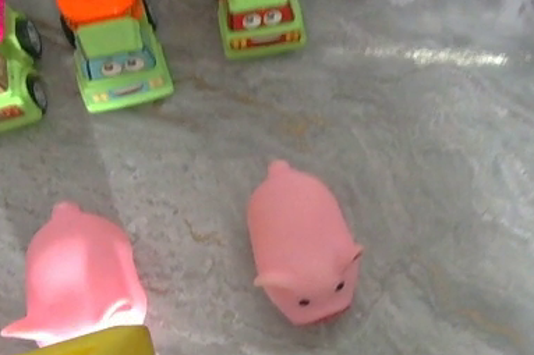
TCP lateral offset to the rounded pale-pink pig toy located at (304, 256) (cm; use signs: + is right)	-1.4
estimated depth of the rounded pale-pink pig toy located at (304, 256) (cm)	15.7
